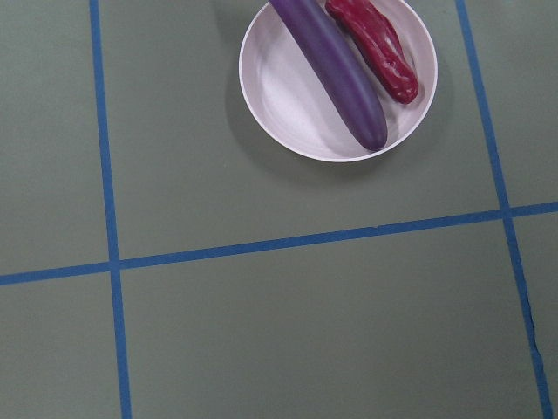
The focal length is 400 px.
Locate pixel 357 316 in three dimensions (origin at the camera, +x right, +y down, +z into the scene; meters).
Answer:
(0.078, 0.105, 0.403)

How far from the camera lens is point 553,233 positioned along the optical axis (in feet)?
1.338

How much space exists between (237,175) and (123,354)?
0.213m

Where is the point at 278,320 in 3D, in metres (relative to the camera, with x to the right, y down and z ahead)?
(0.000, 0.109, 0.404)

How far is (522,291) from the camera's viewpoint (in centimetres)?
40.2

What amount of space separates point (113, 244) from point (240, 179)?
5.77 inches

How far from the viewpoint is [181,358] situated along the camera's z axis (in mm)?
402

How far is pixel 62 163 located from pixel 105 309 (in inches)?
6.33

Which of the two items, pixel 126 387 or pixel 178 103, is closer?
pixel 126 387

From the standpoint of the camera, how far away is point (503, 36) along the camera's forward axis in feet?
1.428

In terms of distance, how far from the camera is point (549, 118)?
16.64 inches

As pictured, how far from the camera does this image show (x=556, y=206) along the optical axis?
41.1cm

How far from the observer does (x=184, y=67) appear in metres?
0.440

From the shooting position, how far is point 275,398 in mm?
395

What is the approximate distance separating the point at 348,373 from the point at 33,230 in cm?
35.3

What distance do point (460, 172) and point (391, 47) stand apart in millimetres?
145

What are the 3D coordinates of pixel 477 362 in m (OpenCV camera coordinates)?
(0.194, 0.148, 0.395)

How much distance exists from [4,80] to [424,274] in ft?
1.622

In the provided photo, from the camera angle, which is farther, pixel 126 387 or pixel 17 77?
pixel 17 77

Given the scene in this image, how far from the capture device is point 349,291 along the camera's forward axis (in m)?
0.406
